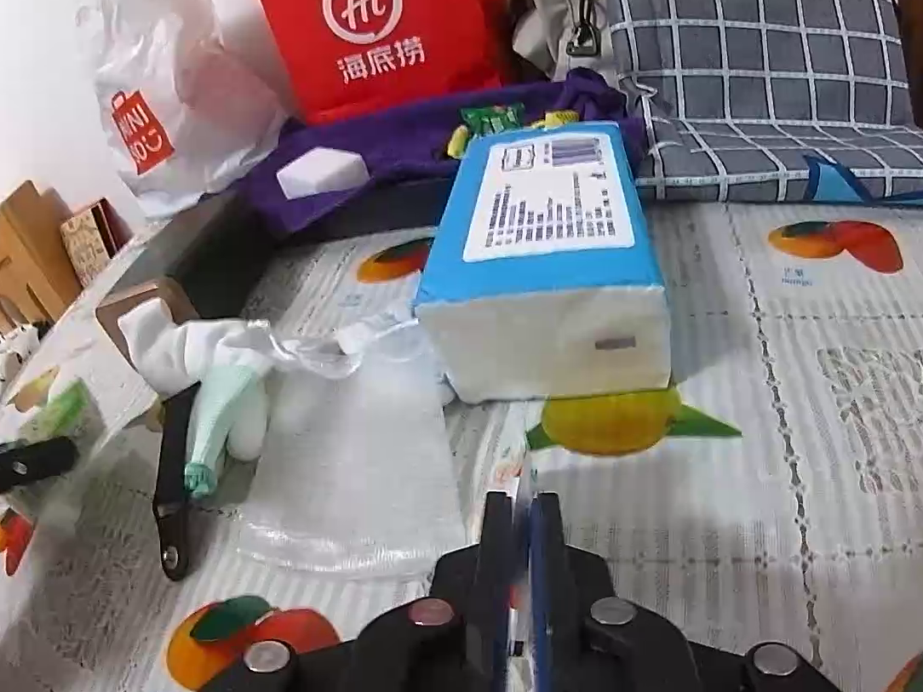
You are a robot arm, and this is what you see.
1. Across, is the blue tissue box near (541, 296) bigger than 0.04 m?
Yes.
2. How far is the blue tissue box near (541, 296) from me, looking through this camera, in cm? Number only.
17.6
